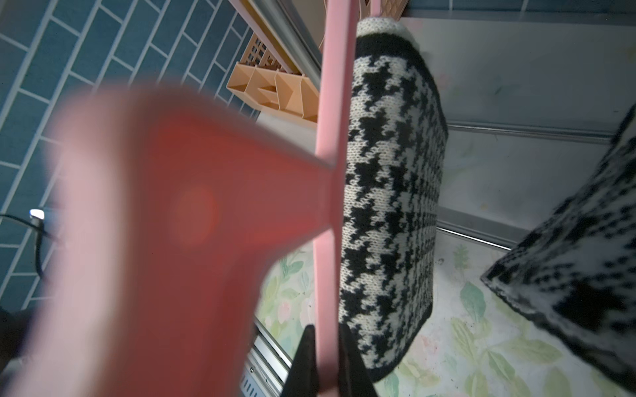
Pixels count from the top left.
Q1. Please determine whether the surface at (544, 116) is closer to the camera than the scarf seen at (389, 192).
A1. No.

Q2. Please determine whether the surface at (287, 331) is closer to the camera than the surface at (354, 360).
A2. No.

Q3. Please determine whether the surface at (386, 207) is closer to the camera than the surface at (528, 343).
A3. Yes.

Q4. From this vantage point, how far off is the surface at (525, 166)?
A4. Approximately 33.7 centimeters.

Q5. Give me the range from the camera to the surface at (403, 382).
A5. Approximately 34.8 centimeters.

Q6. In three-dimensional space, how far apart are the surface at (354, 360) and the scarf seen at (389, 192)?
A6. Approximately 10.8 centimeters.

